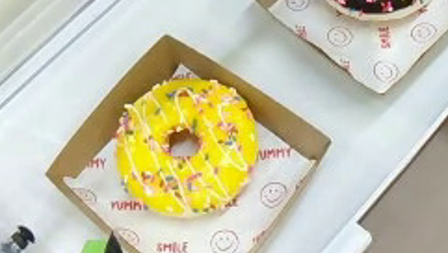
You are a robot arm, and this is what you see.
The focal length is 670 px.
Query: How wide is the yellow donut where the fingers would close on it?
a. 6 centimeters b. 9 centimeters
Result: b. 9 centimeters
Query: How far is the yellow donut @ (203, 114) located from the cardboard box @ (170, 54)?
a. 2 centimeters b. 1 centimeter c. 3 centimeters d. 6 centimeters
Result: d. 6 centimeters
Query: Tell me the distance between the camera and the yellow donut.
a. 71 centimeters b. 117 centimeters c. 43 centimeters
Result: c. 43 centimeters
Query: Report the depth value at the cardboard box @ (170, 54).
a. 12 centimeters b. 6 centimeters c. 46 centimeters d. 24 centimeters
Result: c. 46 centimeters
